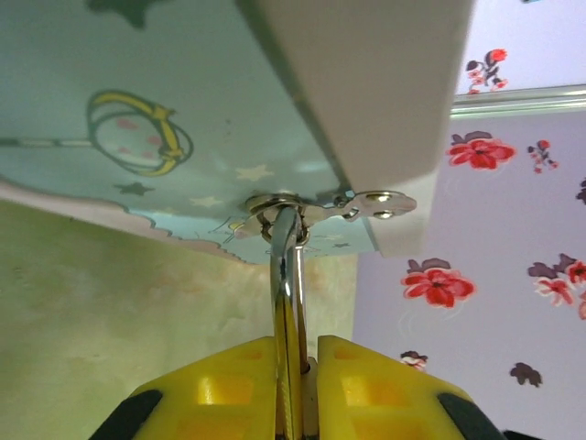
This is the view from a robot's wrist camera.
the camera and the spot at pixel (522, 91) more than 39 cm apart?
Yep.
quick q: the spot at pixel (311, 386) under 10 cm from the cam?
Yep.
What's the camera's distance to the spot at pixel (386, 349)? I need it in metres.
0.615 m.
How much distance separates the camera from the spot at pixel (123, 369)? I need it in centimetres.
11.5 cm.
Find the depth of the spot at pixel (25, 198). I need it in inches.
2.6 in.
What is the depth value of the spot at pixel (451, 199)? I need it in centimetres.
67.9 cm.
